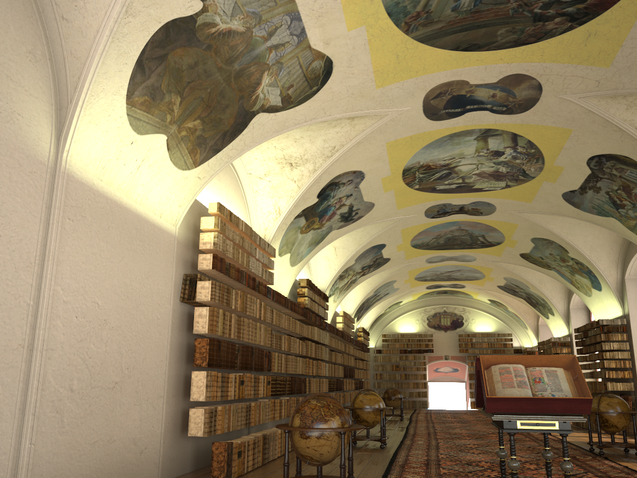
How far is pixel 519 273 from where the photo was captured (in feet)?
87.5

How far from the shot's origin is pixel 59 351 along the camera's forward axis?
6.40m

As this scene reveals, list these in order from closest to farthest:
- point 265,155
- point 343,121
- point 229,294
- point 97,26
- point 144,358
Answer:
point 97,26, point 144,358, point 229,294, point 343,121, point 265,155

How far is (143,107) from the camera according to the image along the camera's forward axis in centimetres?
755

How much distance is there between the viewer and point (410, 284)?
32208 millimetres

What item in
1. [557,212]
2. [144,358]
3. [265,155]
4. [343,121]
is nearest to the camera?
[144,358]

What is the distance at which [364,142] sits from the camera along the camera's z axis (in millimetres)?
12831

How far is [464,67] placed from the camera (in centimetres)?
1057

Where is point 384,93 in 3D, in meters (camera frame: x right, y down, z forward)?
(1.31, -3.14, 11.03)

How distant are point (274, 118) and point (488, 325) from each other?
99.7ft

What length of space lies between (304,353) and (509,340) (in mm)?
23097

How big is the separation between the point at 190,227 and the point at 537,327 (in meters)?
29.6

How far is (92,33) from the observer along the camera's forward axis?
6406mm

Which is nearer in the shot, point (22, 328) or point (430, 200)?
point (22, 328)

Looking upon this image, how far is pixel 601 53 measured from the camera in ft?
31.9

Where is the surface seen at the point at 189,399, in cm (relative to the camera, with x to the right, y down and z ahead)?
(-235, 273, 1005)

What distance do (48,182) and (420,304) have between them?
110ft

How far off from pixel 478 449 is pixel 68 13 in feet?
41.2

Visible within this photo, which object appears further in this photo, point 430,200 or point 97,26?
point 430,200

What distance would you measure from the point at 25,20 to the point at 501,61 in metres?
8.01

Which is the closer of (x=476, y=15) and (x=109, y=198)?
(x=109, y=198)

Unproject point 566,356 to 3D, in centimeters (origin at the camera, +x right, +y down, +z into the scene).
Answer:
(332, 142, 739)

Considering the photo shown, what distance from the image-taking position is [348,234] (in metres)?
20.1
